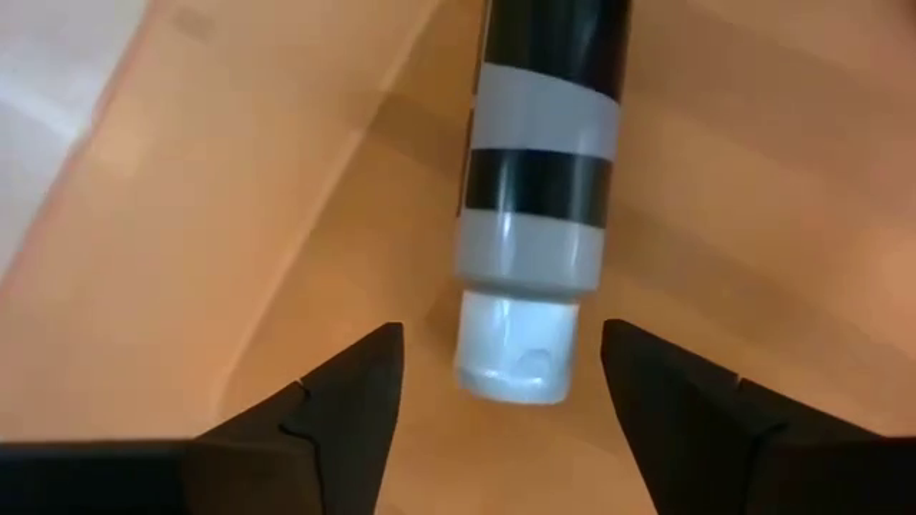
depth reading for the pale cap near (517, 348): 9.6 centimetres
